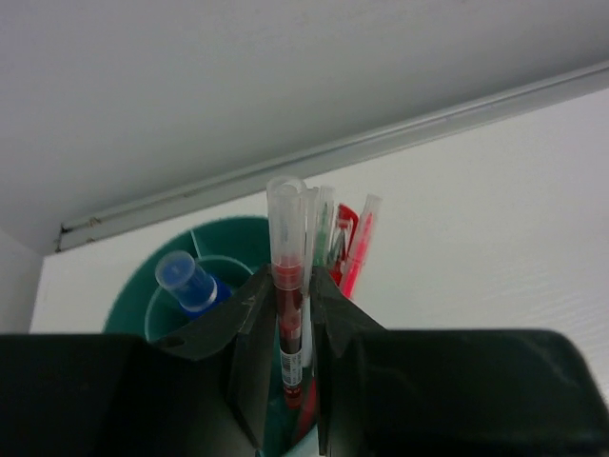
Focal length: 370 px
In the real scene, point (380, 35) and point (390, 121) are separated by 11 centimeters, point to point.
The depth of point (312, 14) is 33 centimeters.
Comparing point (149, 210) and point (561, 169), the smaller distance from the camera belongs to point (561, 169).
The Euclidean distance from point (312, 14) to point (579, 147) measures 27 centimeters.
